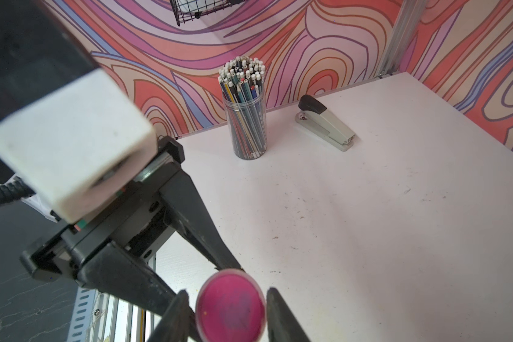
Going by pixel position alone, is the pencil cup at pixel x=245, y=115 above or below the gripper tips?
above
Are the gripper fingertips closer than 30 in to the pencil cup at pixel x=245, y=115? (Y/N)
Y
